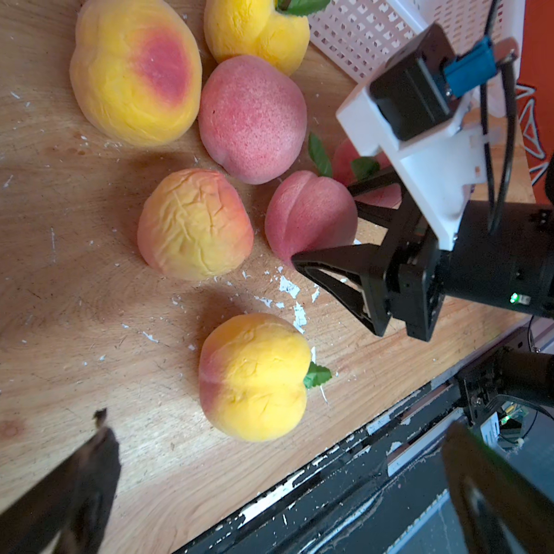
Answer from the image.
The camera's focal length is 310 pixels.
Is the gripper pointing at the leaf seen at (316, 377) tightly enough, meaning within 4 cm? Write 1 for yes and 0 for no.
0

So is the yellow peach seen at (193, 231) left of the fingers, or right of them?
Left

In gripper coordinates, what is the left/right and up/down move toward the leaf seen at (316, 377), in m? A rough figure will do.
Right 0.03 m, down 0.08 m

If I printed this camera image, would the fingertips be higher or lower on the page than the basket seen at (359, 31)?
Lower

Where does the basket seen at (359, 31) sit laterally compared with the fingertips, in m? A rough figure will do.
Right 0.08 m

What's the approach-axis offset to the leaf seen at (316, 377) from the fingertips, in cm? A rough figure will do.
10 cm

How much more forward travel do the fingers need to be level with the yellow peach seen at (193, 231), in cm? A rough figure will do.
11 cm

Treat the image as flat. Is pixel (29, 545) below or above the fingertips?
Below

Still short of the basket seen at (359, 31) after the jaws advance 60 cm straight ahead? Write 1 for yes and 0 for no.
0

